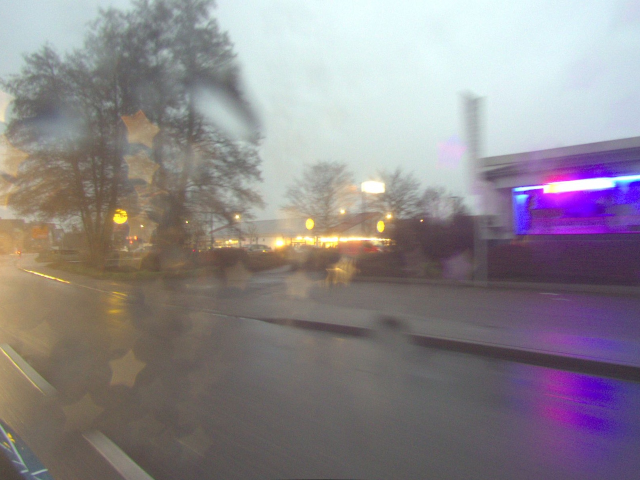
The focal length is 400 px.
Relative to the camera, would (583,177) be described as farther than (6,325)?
Yes

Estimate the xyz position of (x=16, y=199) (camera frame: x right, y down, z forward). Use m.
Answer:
(-19.99, -2.60, 26.46)

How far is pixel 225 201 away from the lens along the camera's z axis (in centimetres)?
2285

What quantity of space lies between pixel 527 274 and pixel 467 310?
3.90 metres

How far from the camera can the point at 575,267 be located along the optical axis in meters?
11.3

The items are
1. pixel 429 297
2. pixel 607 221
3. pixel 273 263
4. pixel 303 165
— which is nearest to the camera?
pixel 429 297

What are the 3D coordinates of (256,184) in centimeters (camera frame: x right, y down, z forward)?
(-449, -383, 2817)

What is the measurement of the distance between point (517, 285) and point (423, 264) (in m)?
3.51

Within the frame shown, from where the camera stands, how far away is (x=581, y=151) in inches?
517

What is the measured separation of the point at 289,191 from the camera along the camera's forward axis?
27869mm

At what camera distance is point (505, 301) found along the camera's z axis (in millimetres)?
10021

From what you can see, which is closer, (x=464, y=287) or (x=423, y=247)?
(x=464, y=287)

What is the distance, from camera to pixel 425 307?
32.0 ft

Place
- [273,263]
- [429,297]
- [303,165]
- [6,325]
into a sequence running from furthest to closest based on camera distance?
[303,165] → [273,263] → [429,297] → [6,325]

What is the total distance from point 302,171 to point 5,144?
1994 cm

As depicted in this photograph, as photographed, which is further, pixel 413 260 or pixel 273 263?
pixel 273 263

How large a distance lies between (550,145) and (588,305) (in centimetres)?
676

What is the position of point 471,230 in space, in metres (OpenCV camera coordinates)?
(5.48, -0.35, 14.37)

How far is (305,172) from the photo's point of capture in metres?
29.8

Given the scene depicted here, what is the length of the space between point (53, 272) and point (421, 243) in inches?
940

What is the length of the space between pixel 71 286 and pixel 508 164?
18.3 meters

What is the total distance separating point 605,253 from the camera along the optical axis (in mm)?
11049

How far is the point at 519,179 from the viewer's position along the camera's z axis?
13312mm
